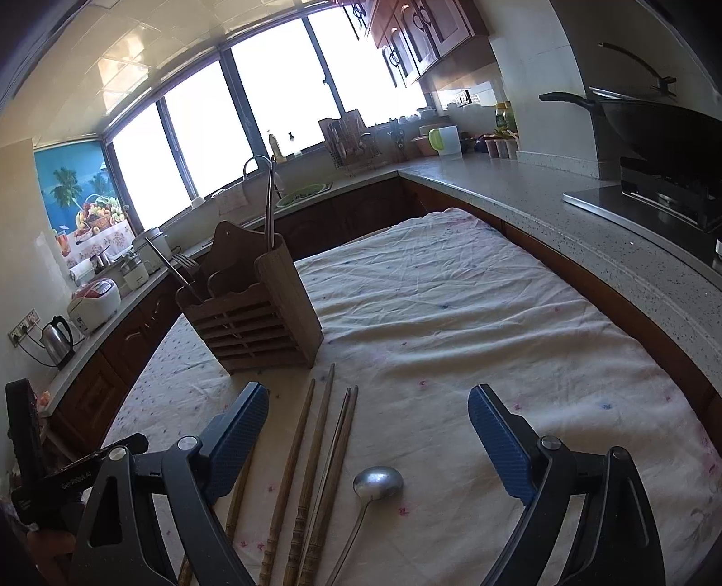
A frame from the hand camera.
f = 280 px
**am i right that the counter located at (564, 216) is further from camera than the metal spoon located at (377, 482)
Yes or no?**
yes

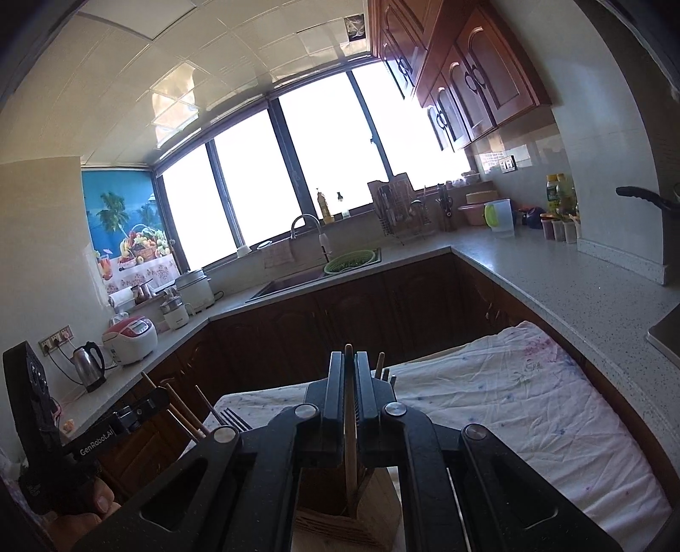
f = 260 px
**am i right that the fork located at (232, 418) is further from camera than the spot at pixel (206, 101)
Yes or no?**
no

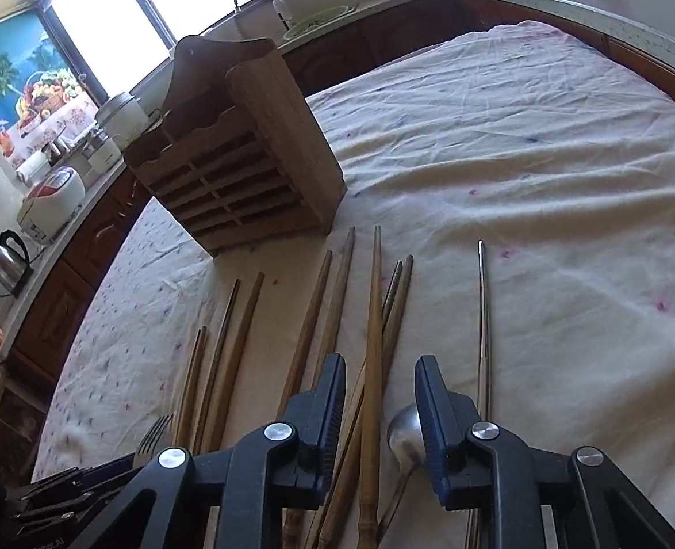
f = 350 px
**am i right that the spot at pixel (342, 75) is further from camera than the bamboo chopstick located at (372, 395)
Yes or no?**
yes

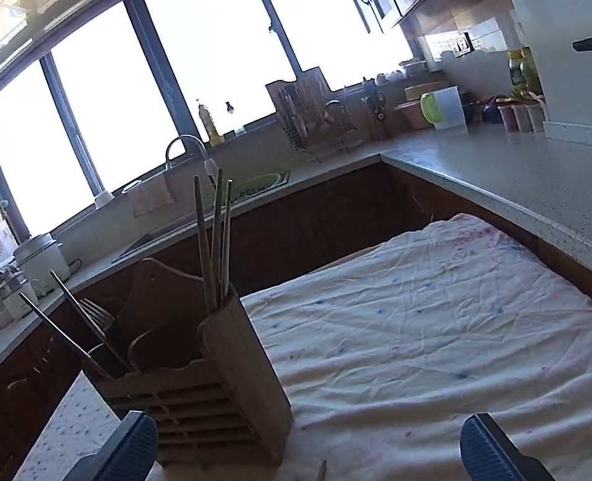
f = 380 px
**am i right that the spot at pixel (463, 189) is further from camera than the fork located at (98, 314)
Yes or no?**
yes

